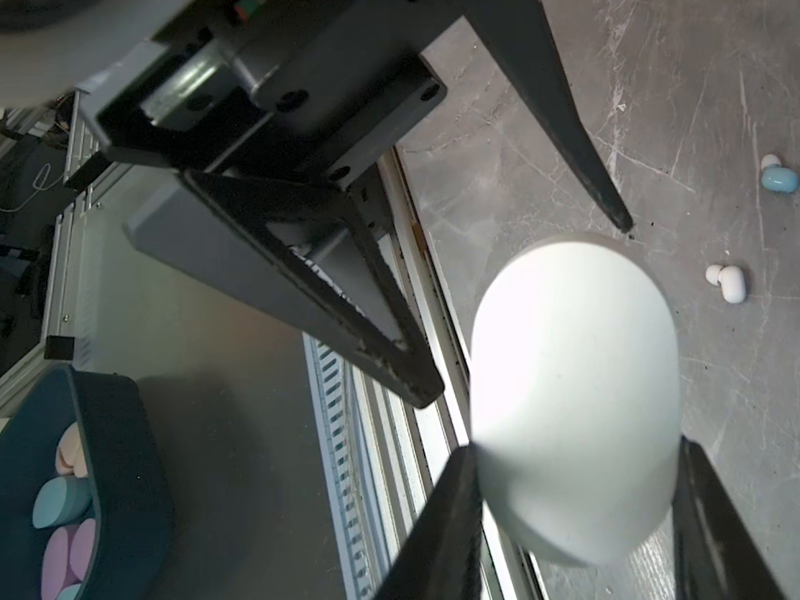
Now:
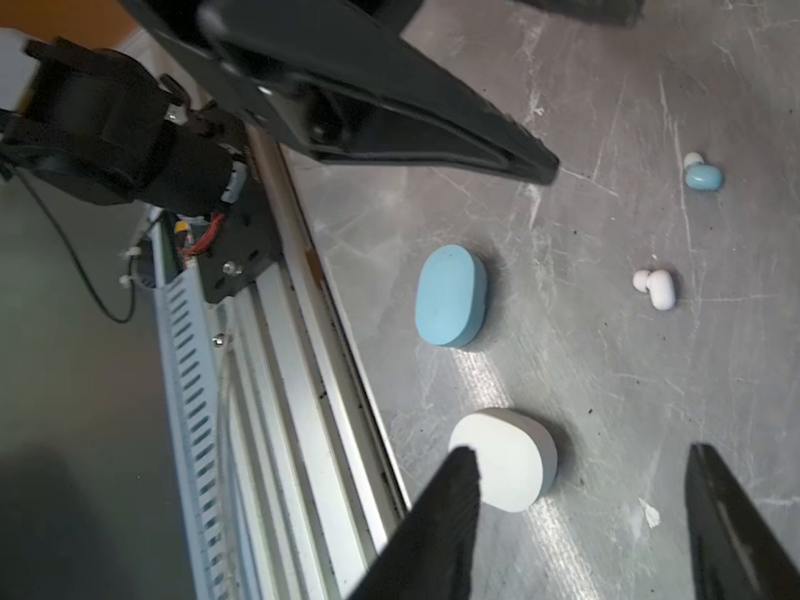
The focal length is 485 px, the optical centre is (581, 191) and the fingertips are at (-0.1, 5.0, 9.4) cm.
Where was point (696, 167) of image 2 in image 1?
[773, 169]
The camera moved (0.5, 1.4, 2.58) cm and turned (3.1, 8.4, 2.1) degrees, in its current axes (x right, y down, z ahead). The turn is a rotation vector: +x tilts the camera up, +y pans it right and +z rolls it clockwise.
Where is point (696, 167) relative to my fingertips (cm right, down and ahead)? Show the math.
In image 1: (773, 169)
Lens distortion: small
Without the rotation = (773, 169) rotated by (-3.1, -8.4, -2.1) degrees = (694, 190)
Parallax in y = 190 - 167 = 23 px
Pixels from centre = 190 - 191 = -1 px
Depth = (focal length * move down - pixels from centre * move ahead) / parallax = (485 * 1.4 - (-1) * 2.58) / 23 = (679 - (-2.58)) / 23 = 681.58 / 23 = 29.6 cm
Right of the camera = (x - centre x) * depth / focal length = (696 - 581) * 29.6 / 485 = 7.0 cm
Down from the camera = (y - centre y) * depth / focal length = (167 - 191) * 29.6 / 485 = -1.5 cm
Offset = (right, down, depth) - fingertips = (7.0, -1.5, 29.6) - (-0.1, 5.0, 9.4) = (7.1, -6.5, 20.2) cm
Between the fingers? no
